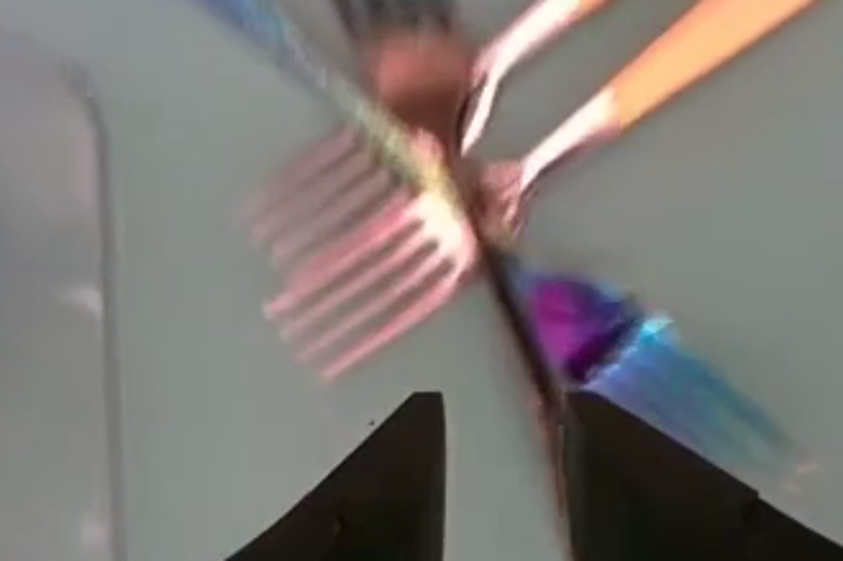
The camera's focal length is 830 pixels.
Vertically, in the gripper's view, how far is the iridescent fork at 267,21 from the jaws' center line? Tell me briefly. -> Roughly 46 millimetres up.
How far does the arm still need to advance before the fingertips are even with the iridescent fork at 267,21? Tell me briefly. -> Looks like 119 millimetres.
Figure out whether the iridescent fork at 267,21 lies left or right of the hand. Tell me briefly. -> The answer is left.
